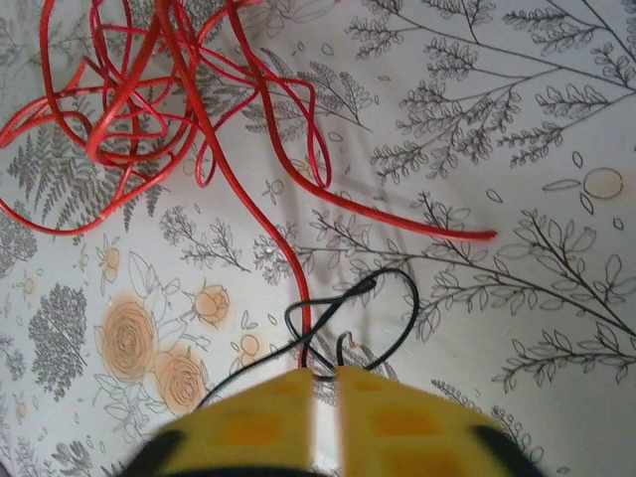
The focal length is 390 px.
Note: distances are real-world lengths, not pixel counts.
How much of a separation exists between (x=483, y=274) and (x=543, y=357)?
0.091 feet

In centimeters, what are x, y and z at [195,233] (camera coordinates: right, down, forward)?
(-5.7, -0.2, 17.6)

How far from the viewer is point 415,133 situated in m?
0.133

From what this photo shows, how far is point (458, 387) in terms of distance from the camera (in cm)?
11.8

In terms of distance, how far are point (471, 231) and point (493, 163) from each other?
22mm

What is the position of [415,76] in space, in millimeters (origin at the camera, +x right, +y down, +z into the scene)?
(33, -57, 135)

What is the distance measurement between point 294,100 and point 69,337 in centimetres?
17.8

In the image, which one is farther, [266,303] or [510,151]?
[266,303]

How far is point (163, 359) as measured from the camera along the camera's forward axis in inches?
6.94

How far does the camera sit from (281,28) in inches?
6.52

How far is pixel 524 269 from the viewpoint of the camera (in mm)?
113

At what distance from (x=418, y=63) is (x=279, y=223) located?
0.254ft

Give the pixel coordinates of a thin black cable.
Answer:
(369, 282)

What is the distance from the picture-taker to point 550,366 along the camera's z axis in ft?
0.352

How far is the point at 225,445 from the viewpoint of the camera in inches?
2.40

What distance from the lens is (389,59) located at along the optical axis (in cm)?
14.0

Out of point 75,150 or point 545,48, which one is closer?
point 545,48

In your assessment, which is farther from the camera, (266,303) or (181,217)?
(181,217)
